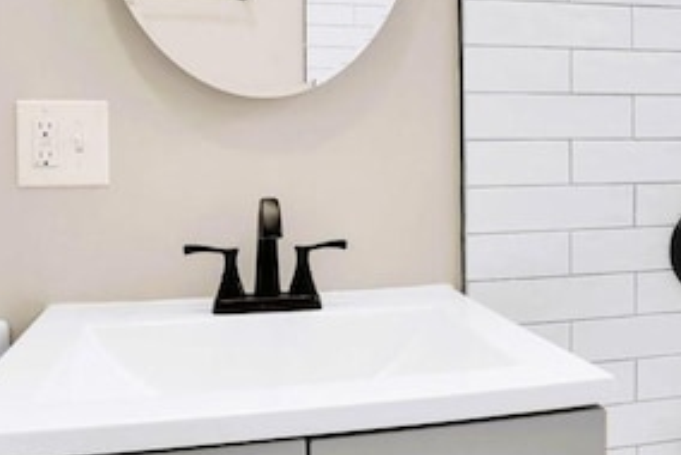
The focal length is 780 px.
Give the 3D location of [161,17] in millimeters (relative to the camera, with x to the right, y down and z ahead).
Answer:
(-283, -335, 1221)

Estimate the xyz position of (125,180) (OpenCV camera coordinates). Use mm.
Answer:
(-341, -78, 1256)

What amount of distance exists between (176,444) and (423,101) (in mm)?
767

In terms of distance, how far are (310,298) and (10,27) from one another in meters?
0.62

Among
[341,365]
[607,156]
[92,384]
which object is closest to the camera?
[92,384]

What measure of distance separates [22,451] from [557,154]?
3.24 ft

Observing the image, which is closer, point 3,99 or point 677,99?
point 3,99

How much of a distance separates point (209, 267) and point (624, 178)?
0.77 m

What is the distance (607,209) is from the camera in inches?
55.8

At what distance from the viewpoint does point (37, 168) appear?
1.22 metres

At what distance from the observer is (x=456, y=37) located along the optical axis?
134cm

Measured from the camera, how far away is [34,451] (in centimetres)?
75

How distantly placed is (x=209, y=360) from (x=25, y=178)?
41 centimetres

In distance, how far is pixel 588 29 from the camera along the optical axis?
1369 millimetres

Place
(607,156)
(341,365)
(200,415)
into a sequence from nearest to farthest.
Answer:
1. (200,415)
2. (341,365)
3. (607,156)

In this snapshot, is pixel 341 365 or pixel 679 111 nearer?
pixel 341 365

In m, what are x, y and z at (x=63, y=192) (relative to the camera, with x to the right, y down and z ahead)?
(-0.43, -0.06, 1.24)

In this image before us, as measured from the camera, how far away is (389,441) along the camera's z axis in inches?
32.6

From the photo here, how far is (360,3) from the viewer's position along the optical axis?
1.28 m

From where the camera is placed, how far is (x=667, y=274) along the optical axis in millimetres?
1464

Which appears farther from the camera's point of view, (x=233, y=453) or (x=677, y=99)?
(x=677, y=99)

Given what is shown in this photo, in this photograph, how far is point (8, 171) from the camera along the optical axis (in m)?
1.22

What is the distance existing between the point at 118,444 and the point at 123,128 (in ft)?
2.04
